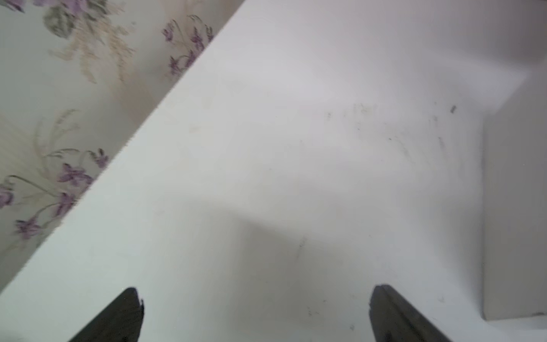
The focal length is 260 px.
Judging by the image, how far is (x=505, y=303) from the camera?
0.15 meters

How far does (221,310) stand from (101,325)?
0.345 ft

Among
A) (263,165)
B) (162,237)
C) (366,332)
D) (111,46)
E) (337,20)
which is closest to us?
(366,332)

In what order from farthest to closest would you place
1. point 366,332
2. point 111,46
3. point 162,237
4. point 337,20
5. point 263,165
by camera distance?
point 337,20, point 111,46, point 263,165, point 162,237, point 366,332

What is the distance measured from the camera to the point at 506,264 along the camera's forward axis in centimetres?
15.6

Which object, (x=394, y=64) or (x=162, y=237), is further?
(x=394, y=64)

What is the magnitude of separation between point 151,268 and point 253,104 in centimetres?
16.0

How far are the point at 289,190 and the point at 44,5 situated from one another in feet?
0.78

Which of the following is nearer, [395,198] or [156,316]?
[156,316]

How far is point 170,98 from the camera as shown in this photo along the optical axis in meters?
0.27

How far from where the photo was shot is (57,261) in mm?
191

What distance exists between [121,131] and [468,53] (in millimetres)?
384

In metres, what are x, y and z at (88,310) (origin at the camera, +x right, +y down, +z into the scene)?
(-0.126, 0.089, 0.174)

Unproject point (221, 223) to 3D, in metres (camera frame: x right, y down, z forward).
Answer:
(-0.040, 0.037, 0.198)

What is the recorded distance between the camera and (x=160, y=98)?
1.057 feet

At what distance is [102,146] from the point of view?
0.881 feet

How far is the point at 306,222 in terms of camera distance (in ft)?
0.64

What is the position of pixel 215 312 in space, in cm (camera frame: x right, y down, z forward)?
(-3.8, 8.5, 17.0)

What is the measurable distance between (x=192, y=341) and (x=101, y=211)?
123 millimetres

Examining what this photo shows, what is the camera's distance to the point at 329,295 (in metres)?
0.17

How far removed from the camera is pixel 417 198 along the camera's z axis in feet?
0.65

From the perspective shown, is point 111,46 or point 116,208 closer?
point 116,208

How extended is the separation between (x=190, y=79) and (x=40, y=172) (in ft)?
0.54
